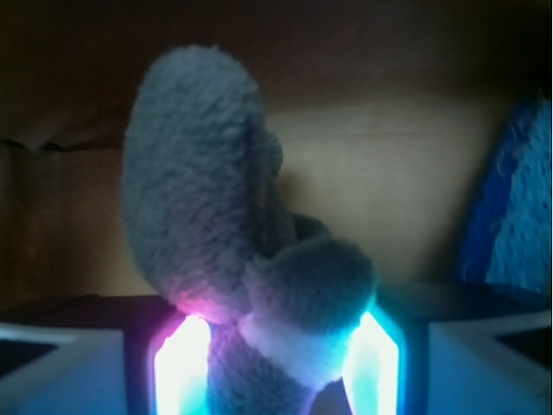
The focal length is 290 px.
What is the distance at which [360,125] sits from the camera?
98mm

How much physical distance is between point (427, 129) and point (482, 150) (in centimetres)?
2.0

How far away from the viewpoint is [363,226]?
0.099 metres

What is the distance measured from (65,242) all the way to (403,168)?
0.458ft

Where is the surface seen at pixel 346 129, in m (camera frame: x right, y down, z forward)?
(0.029, -0.029, 0.099)

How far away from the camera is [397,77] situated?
0.305 ft

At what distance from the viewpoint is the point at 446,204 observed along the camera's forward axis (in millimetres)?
93

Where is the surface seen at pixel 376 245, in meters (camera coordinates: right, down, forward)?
(0.039, 0.012, 0.098)

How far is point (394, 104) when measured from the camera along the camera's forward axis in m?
0.095

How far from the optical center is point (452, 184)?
92 mm

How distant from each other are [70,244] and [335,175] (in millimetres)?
115

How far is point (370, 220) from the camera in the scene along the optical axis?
0.323ft

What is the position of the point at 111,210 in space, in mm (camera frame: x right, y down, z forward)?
(-63, -1, 118)

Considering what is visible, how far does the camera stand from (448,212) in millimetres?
93

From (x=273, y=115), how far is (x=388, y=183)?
4.7cm

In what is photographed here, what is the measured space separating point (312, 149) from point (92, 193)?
0.093 meters

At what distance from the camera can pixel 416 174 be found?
0.095m

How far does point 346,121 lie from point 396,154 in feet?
0.067
